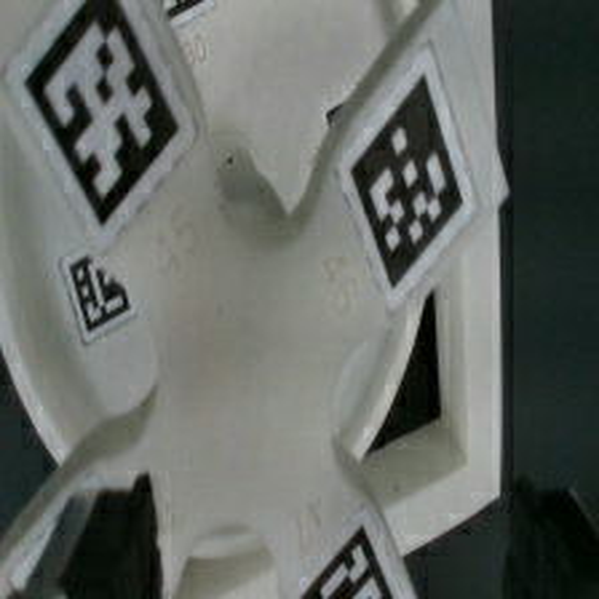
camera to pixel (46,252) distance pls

18.9 centimetres

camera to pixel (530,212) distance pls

24.2 centimetres

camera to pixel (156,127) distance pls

8.3 centimetres

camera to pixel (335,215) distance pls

9.3 centimetres

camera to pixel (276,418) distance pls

10.0 centimetres

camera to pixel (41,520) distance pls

9.5 centimetres

